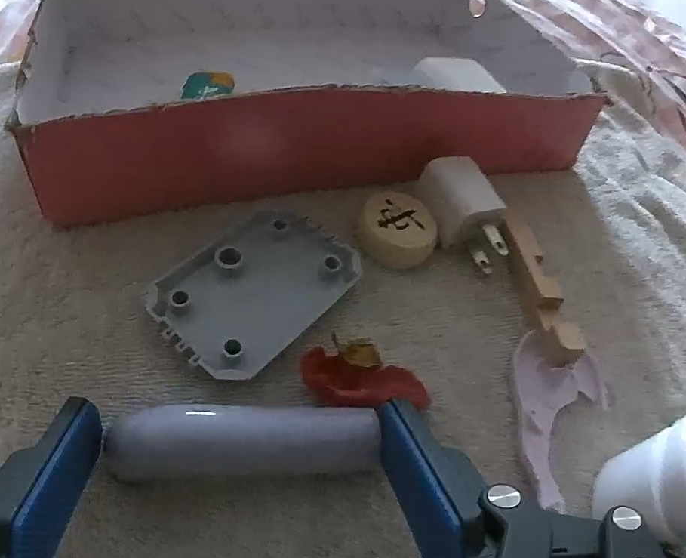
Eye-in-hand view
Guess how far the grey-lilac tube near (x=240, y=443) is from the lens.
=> 9.9 centimetres.
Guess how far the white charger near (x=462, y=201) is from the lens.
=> 16.7 centimetres.
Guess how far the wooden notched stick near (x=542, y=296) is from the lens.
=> 15.8 centimetres.
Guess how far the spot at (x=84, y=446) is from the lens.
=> 9.1 centimetres.
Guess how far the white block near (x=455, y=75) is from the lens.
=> 20.7 centimetres.
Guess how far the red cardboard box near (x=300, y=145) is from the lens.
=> 16.1 centimetres.
